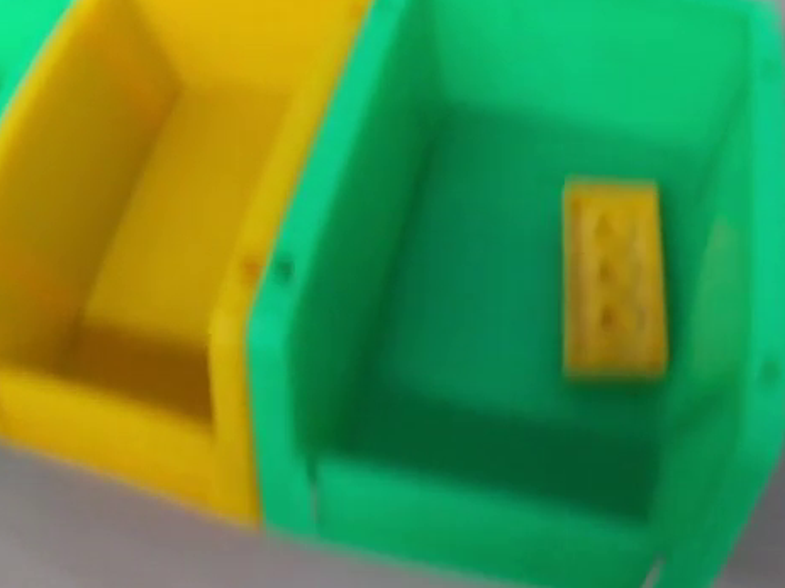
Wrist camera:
Q1. Going by the image alone, is the yellow brick @ (612, 217) on the right or the left of the yellow bin @ (99, 265)?
A1. Right.

Q2. Does the yellow brick @ (612, 217) come in wider than 6cm? True or false?
A2. False.

